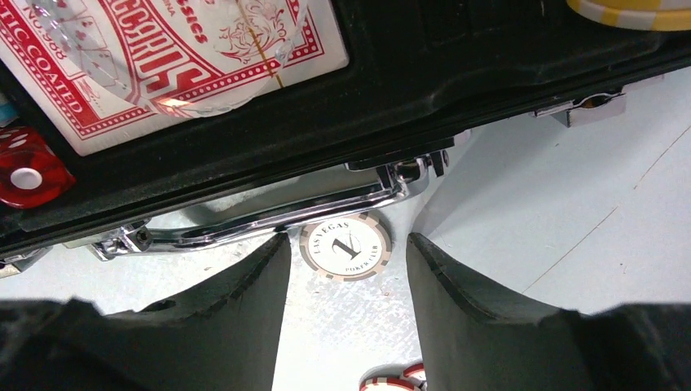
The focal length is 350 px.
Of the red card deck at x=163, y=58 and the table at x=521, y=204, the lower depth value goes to the red card deck.
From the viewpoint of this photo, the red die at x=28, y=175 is 10.2 centimeters away.
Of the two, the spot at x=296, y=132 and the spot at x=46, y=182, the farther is the spot at x=46, y=182.
